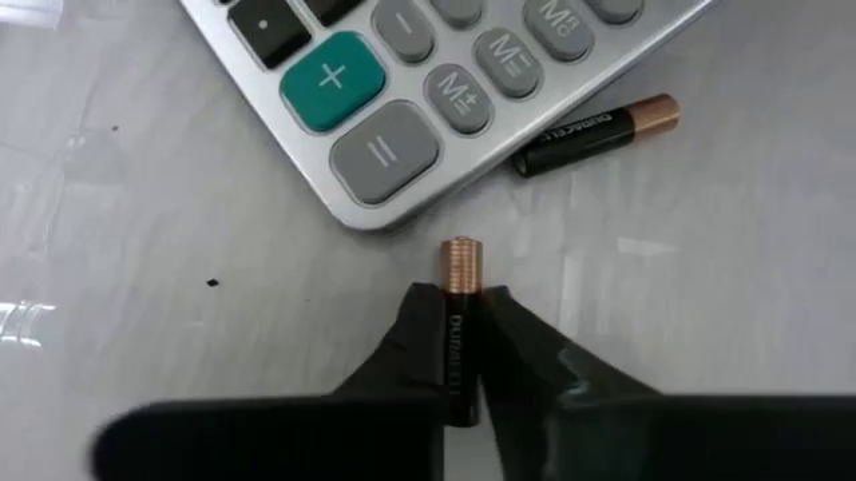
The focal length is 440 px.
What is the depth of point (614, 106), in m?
0.12
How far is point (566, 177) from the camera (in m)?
0.11
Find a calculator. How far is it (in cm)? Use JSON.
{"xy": [403, 88], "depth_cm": 9.7}
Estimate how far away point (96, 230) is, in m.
0.11
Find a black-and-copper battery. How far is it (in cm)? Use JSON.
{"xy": [571, 142], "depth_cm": 10.7}
